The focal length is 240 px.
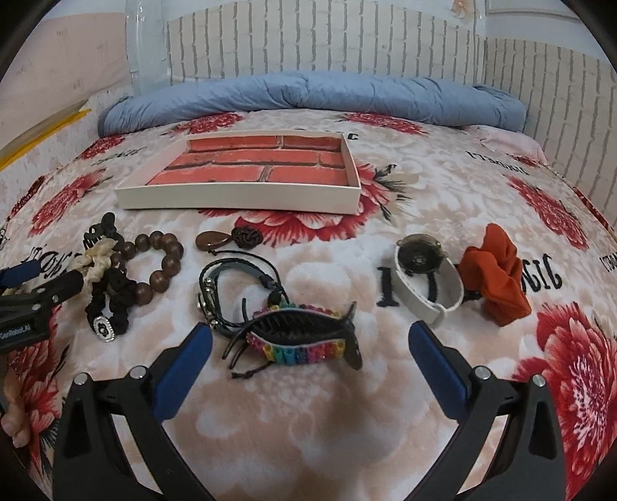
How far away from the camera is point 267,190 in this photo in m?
0.243

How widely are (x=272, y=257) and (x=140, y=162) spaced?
0.455 meters

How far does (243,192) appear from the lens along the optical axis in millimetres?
244

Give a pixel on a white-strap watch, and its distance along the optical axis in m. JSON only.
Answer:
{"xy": [427, 281], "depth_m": 0.194}

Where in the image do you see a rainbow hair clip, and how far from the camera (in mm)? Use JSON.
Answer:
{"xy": [305, 335], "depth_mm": 133}

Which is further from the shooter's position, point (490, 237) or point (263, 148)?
point (263, 148)

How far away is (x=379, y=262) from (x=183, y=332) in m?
0.175

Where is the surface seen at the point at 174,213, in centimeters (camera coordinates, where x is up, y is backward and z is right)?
(4.9, -26.2, -16.9)

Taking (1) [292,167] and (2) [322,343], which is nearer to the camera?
(2) [322,343]

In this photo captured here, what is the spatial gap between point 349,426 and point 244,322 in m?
0.094

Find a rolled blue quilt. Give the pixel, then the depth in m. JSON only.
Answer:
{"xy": [308, 96], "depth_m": 0.711}

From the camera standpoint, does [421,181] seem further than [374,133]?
No

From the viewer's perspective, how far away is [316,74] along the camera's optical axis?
2.445 feet

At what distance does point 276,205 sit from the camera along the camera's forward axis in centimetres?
25.6

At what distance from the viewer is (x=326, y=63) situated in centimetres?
92.8

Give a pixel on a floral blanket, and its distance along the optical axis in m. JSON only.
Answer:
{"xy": [308, 405], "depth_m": 0.113}

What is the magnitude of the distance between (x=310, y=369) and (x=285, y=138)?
41.3 cm

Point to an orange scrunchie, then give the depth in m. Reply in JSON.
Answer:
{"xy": [498, 277], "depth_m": 0.136}

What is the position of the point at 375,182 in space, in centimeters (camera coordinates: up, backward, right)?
(10.5, -33.4, 9.9)

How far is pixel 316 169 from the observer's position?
1.132ft

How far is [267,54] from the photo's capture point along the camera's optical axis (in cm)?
89.1

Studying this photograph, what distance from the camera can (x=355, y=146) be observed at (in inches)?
17.65

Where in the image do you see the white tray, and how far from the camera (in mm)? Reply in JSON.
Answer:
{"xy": [239, 197], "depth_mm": 249}
